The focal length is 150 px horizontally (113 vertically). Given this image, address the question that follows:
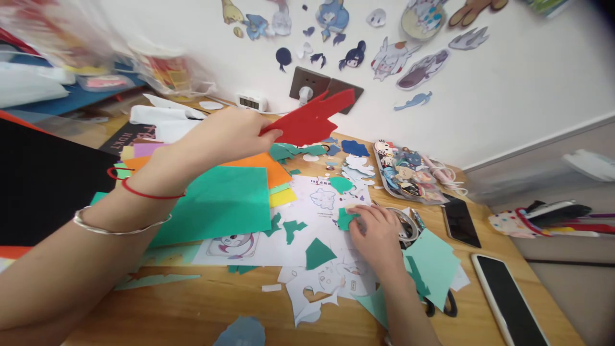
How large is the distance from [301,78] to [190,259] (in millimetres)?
487

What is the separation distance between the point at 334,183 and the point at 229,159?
0.25 metres

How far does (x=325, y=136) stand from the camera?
33.3 centimetres

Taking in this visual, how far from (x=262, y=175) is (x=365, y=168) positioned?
0.887ft

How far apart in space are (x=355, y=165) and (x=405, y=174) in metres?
0.14

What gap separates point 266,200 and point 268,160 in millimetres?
113

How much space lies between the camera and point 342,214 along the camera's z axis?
0.987 feet

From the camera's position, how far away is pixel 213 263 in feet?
0.67

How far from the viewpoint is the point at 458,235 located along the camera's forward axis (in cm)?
43.0

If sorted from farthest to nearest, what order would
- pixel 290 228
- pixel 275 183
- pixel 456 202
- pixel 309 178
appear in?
1. pixel 456 202
2. pixel 309 178
3. pixel 275 183
4. pixel 290 228

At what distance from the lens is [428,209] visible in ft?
1.26

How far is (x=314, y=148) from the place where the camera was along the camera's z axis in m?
0.39

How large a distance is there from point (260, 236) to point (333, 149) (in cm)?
32.6

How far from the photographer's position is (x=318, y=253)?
243mm

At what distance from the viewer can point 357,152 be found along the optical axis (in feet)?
1.49

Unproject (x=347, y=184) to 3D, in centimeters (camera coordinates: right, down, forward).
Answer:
(9.5, 3.6, 35.6)

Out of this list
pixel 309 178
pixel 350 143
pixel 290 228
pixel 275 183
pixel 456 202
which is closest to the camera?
pixel 290 228

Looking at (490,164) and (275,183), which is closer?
(275,183)

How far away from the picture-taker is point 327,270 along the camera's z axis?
233 millimetres

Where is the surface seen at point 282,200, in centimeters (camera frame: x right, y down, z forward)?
(-4.8, 6.8, 28.7)

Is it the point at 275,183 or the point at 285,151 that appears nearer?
the point at 275,183

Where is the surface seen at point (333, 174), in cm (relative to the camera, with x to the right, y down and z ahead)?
(6.4, 0.3, 36.7)
